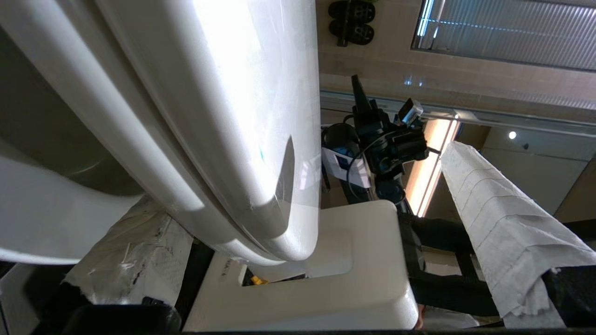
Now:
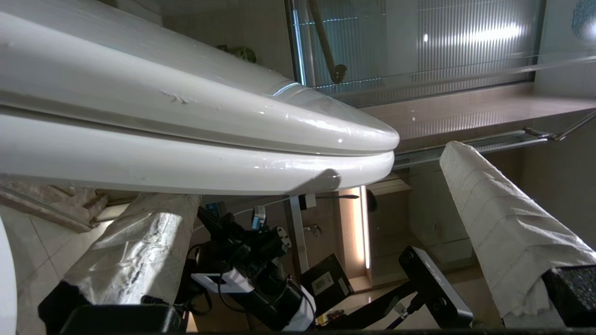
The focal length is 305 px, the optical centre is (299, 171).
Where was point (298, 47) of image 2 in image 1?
out of view
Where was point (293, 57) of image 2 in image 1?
out of view
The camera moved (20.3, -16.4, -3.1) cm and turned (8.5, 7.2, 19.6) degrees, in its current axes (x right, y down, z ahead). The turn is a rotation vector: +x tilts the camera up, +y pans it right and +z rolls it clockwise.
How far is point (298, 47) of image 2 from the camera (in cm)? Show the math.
Match in image 1: out of view, so can't triangulate
Estimated depth ≈ 171.5 cm
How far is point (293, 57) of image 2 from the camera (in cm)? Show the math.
Match in image 1: out of view, so can't triangulate
Estimated depth ≈ 175.0 cm
